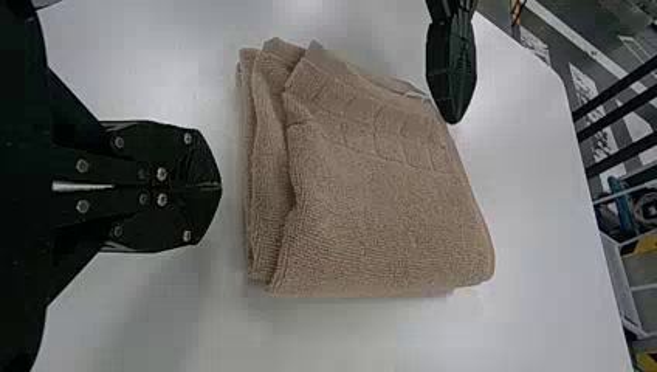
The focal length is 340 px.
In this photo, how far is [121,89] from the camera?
0.234 meters

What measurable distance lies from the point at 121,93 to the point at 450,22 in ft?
0.928

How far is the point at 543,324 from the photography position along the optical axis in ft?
0.991

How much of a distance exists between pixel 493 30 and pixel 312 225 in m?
0.652

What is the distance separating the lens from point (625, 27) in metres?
6.771

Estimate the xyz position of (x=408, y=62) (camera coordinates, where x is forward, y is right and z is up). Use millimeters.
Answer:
(437, 97, 159)

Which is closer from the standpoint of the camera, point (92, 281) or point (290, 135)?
point (92, 281)

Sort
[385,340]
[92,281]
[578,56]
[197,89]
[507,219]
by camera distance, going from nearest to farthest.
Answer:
[92,281] → [385,340] → [197,89] → [507,219] → [578,56]

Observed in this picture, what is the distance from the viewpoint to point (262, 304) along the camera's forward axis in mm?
204

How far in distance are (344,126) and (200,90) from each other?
0.117 m

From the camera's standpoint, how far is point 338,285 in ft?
0.673

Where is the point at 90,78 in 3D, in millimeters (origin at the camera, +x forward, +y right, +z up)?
(227, -165, 72)

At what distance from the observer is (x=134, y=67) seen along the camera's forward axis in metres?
0.247

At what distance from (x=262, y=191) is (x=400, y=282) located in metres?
0.109

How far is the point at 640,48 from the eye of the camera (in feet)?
20.949

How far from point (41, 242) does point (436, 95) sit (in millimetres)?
307

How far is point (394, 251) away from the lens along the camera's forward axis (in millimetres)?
225

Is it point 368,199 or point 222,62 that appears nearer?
point 368,199

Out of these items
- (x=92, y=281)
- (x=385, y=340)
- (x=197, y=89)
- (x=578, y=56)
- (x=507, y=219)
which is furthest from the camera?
(x=578, y=56)

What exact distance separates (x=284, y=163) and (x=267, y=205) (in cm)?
3.1

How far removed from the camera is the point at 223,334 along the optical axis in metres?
0.186

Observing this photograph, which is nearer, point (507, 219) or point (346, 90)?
point (346, 90)

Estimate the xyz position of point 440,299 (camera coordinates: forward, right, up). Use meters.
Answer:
(0.266, 0.085, -0.092)
